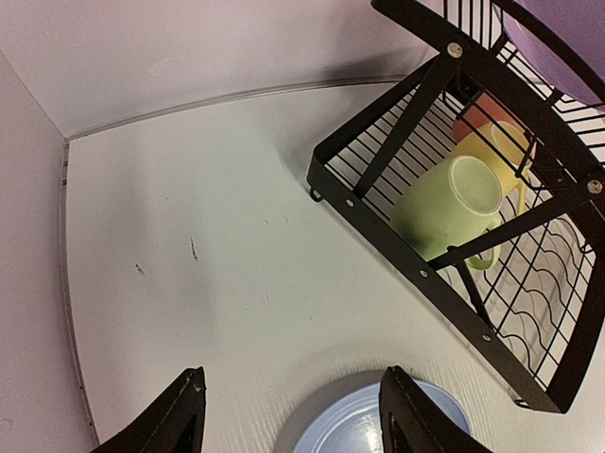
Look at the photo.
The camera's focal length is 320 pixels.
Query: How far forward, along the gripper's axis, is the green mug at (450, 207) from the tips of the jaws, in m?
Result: 0.162 m forward.
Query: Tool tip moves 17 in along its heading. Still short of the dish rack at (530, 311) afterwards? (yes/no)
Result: No.
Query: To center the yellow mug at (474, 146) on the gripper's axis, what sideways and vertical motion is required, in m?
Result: The gripper should go 0.180 m right and 0.035 m up.
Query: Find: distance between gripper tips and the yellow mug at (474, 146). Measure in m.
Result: About 0.291 m straight-line.
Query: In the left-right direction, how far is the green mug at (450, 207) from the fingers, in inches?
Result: Close to 5.0 in right.
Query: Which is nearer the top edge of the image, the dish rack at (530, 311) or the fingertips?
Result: The dish rack at (530, 311) is nearer the top of the image than the fingertips.
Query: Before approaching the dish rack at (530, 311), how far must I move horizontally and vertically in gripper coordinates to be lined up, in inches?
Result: The in-plane displacement from the gripper axis to the dish rack at (530, 311) amounts to 12.1 in right and 6.2 in down.
